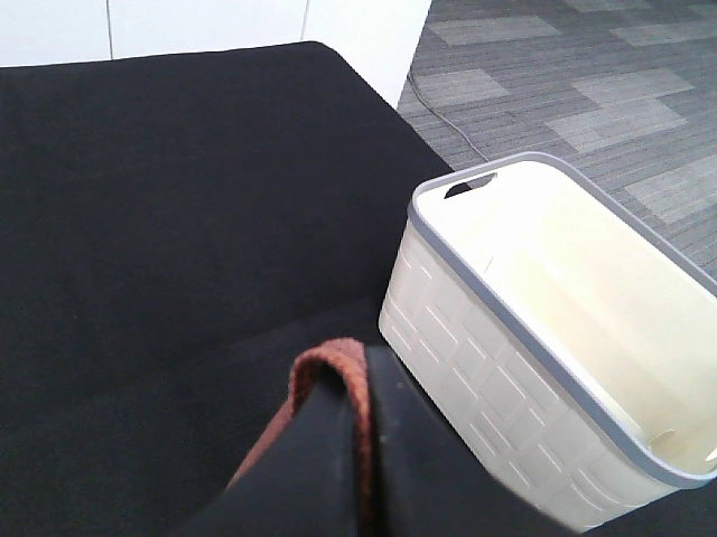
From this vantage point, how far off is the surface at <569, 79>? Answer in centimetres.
about 309.2 centimetres
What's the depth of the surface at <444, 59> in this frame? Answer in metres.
about 2.966 metres
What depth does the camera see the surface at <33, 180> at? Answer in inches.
about 29.6 inches
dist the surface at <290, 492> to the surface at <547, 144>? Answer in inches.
about 106.3 inches
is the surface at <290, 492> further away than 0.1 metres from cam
no
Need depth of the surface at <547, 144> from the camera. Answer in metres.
about 2.569 metres
